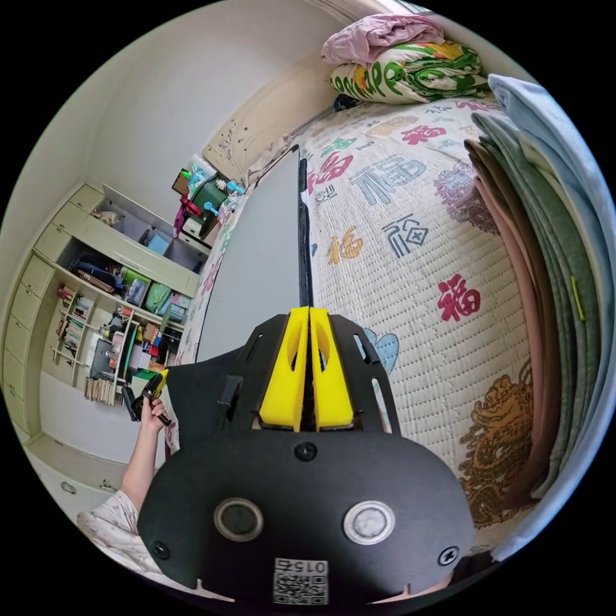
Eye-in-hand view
Give me the range from the camera to pixel (x=235, y=230). Tell me briefly.
Answer: It's about 107.9 centimeters away.
what depth is pixel (x=202, y=245) at
Tell me briefly.
Answer: About 264.7 centimeters.
Estimate the real-world distance between pixel (x=301, y=283) and pixel (x=202, y=245). Tell me briefly.
Answer: About 304.3 centimeters apart.
How far off is pixel (x=181, y=313) from whoever took this picture? Tell me briefly.
Answer: I'd estimate 300.6 centimeters.
